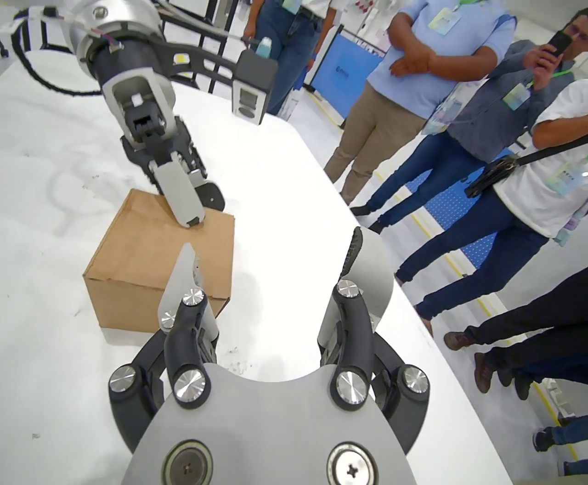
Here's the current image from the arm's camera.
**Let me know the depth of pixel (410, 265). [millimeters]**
1437mm

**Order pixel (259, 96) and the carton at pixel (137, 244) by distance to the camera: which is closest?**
The carton at pixel (137, 244)

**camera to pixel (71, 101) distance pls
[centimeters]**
30.7cm

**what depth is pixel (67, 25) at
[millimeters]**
149mm

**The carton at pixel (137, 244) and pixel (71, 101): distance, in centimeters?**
33.8cm

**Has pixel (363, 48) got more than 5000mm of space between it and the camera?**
No

